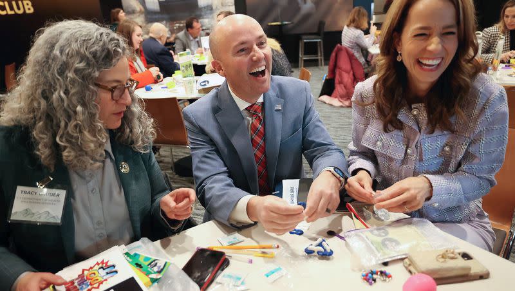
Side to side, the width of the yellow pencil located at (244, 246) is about 0.8cm.
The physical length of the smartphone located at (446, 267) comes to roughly 15.7cm.
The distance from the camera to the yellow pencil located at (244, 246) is 95.4cm.
